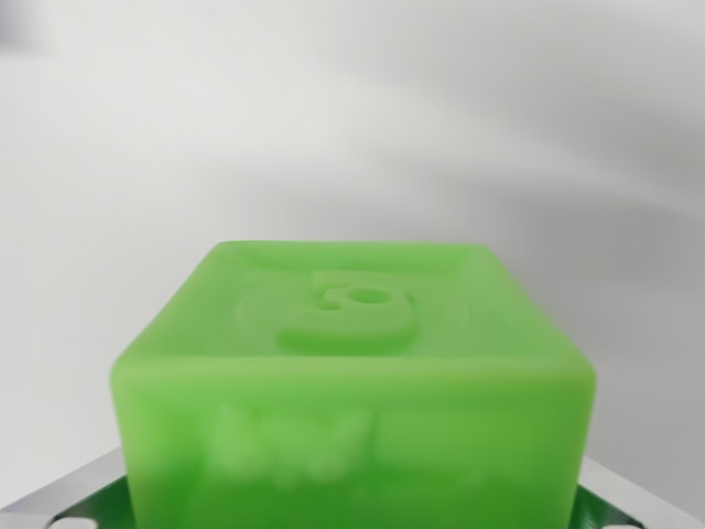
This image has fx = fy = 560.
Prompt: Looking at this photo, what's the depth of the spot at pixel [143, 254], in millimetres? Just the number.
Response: 263

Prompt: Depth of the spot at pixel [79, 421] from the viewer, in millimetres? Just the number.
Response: 288

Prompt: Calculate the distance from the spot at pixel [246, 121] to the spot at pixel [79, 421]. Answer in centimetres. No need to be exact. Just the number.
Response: 18

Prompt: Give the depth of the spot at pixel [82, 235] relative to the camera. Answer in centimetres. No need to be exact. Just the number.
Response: 26

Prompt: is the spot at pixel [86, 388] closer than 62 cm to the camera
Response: Yes.

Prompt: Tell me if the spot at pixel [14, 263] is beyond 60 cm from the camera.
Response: No.

